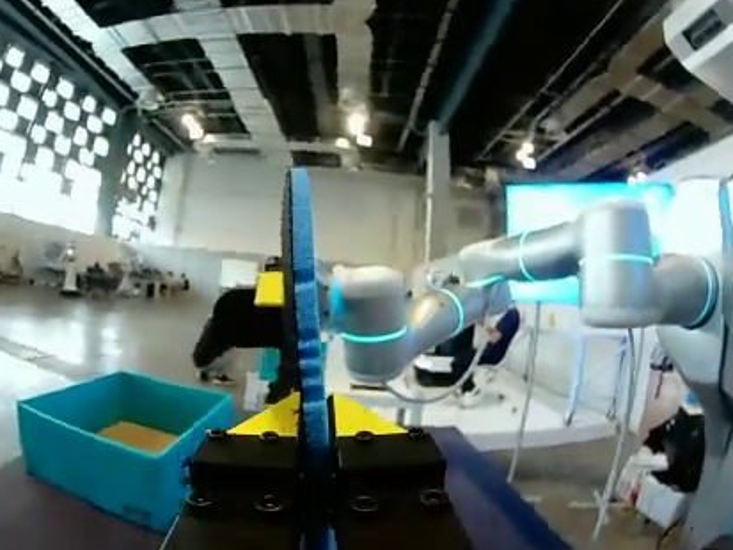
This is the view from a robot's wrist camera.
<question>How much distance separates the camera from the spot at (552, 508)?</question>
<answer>It's about 67.0 in away.</answer>
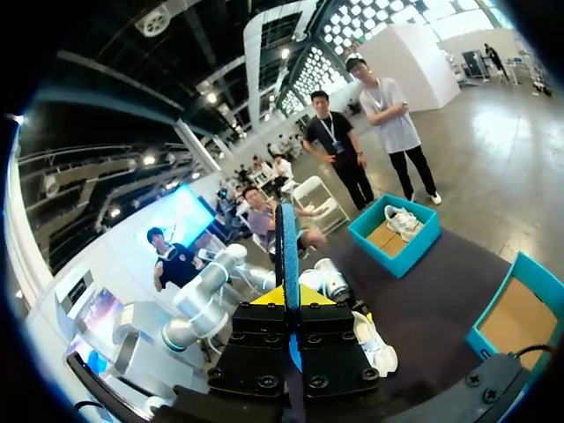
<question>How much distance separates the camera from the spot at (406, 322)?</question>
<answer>It's about 19.7 in away.</answer>
